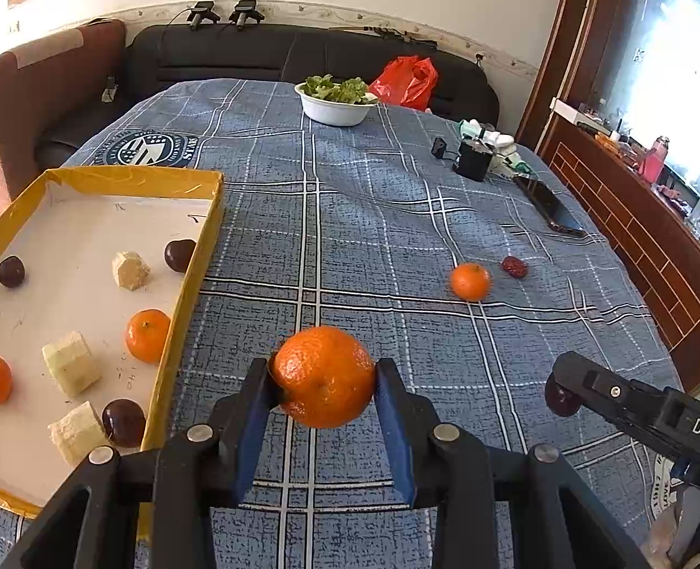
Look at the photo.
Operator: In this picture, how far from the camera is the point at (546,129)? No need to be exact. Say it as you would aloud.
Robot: One hundred forty-two centimetres.
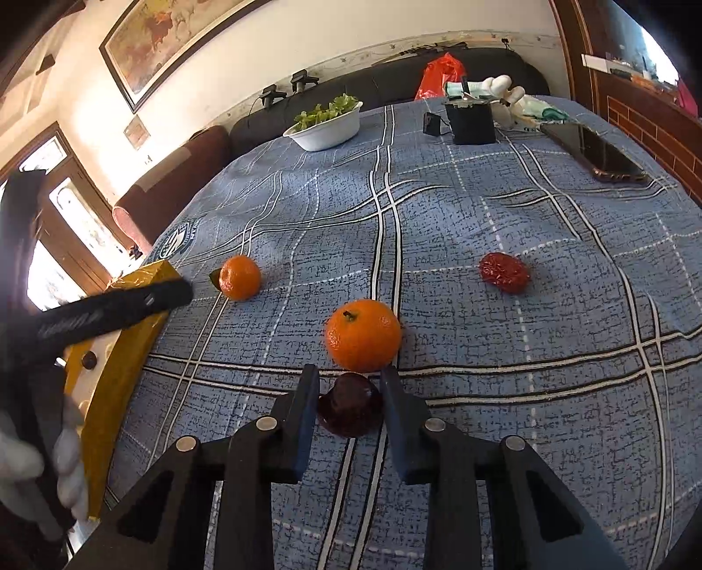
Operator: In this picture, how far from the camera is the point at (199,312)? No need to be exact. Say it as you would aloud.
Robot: Twenty-three centimetres.
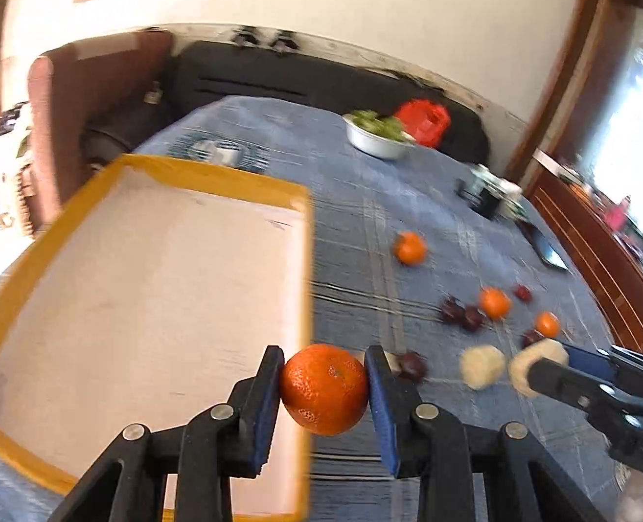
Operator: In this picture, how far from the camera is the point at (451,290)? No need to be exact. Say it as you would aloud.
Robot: Thirty-three centimetres.
